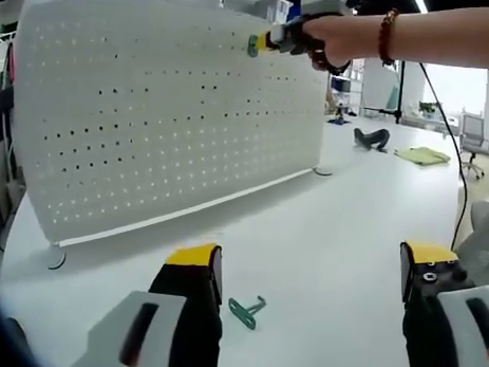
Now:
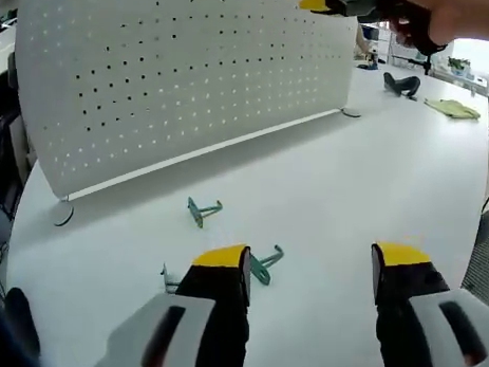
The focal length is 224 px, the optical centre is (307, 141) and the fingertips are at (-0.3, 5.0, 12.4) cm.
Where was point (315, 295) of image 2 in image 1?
[297, 338]
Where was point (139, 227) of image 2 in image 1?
[130, 279]
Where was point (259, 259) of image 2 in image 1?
[245, 308]
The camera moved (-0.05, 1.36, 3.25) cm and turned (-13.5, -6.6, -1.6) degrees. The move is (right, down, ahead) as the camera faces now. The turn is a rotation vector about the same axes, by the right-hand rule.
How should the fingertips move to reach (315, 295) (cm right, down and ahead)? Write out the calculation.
Same point in image 1: (297, 338)
Lens distortion: too large to triangulate
Estimated depth ≈ 17.3 cm
Right of the camera ≈ 0.8 cm
Down from the camera ≈ 14.4 cm
Offset = (right, down, depth) − fingertips = (0.8, 14.4, 17.3) − (-0.3, 5.0, 12.4) = (1.1, 9.4, 4.9) cm
Is that point where the fingertips would close? no
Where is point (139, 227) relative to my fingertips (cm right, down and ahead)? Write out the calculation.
Same point in image 1: (130, 279)
Lens distortion: too large to triangulate
Estimated depth ≈ 20.4 cm
Right of the camera ≈ -20.7 cm
Down from the camera ≈ 10.7 cm
Offset = (right, down, depth) − fingertips = (-20.7, 10.7, 20.4) − (-0.3, 5.0, 12.4) = (-20.4, 5.7, 8.0) cm
Is that point where the fingertips would close? no
